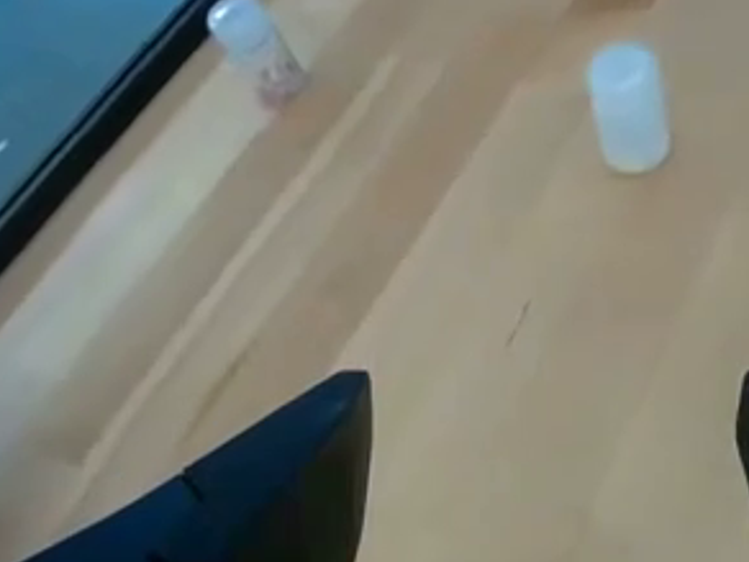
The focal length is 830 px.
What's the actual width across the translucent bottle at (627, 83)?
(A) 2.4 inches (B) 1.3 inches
(B) 1.3 inches
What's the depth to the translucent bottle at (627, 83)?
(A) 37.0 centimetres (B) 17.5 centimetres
(A) 37.0 centimetres
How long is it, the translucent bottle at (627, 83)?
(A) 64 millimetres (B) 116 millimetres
(A) 64 millimetres
